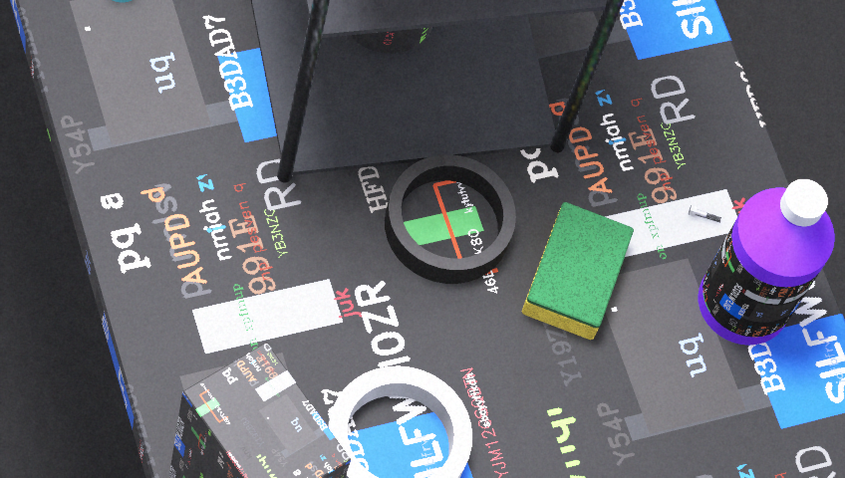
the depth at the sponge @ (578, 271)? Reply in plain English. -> The distance between the lens and the sponge @ (578, 271) is 1.93 m.
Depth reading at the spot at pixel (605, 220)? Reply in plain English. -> The range from the camera to the spot at pixel (605, 220) is 1.95 m.
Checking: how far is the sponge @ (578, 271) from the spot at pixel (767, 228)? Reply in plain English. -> Measured point to point, the sponge @ (578, 271) and the spot at pixel (767, 228) are 0.16 m apart.
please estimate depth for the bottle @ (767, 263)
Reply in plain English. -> The picture puts the bottle @ (767, 263) at a depth of 1.85 m.
